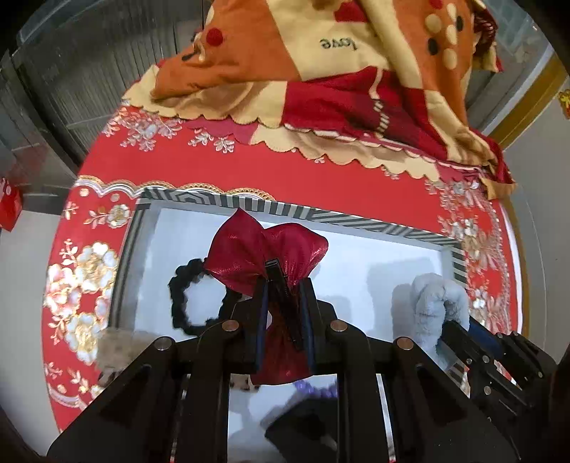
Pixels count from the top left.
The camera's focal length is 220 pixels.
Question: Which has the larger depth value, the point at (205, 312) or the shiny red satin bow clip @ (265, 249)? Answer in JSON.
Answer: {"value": "point at (205, 312)"}

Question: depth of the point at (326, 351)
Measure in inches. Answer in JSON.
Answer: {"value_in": 2.7}

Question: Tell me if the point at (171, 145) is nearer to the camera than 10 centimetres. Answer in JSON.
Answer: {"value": false}

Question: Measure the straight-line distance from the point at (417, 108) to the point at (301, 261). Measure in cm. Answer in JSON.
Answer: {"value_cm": 32.2}

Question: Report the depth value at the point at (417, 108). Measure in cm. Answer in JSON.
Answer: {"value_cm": 25.9}

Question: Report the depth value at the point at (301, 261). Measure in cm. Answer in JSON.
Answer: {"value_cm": 13.2}

